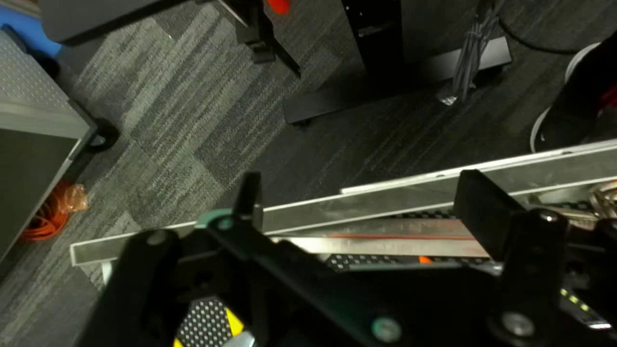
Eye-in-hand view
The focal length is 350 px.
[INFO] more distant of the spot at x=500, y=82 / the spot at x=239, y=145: spot at x=239, y=145
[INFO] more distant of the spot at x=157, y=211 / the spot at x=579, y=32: spot at x=157, y=211
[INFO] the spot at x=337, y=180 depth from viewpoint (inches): 43.3
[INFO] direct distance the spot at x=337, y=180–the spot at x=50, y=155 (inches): 36.2
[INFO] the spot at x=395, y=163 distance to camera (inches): 41.8
